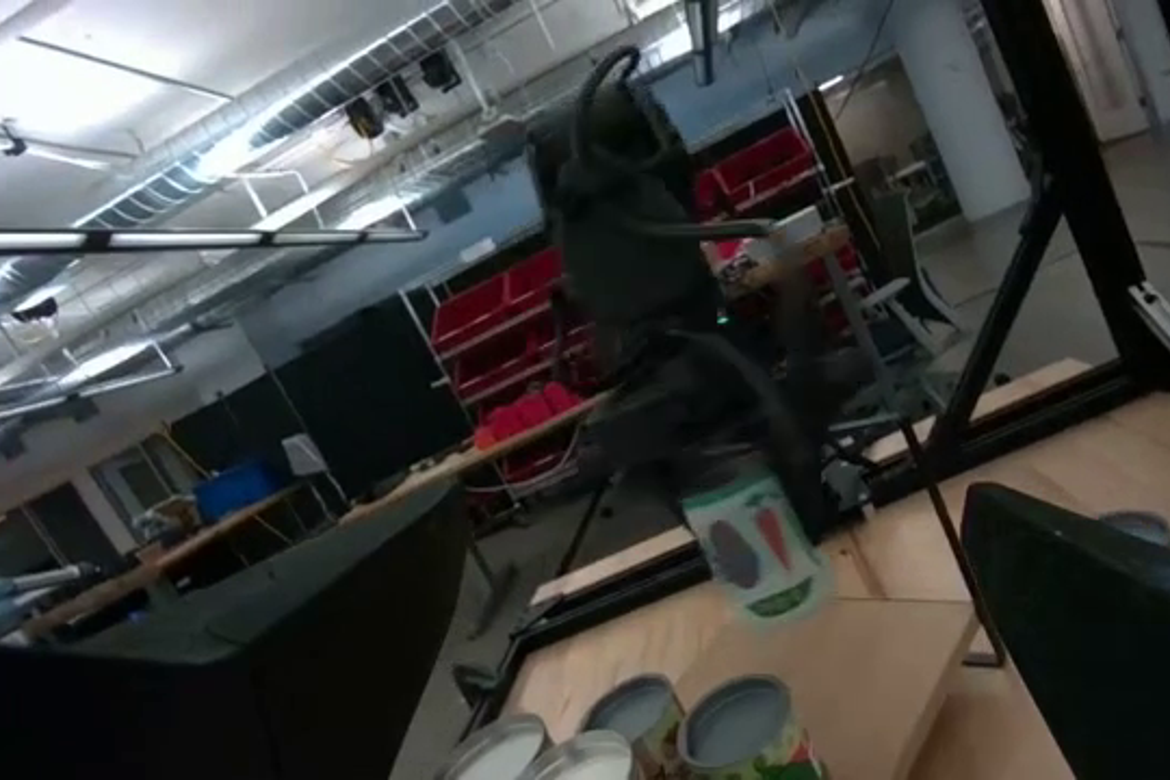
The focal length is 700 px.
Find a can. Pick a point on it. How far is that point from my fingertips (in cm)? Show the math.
Where the fingertips would meet: at (734, 519), depth ≈ 11.0 cm
Can: at (744, 739), depth ≈ 36.1 cm
Forward = object depth - fingertip depth = 36.1 - 11.0 = 25.1 cm
Right of the fingertips ≈ 2.8 cm
Down from the fingertips ≈ 15.8 cm
Total distance = √(forward² + right² + down²) = √(25.1² + 2.8² + 15.8²) = 29.8 cm
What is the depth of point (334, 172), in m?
4.88
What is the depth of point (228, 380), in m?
4.92
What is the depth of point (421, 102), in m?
4.75
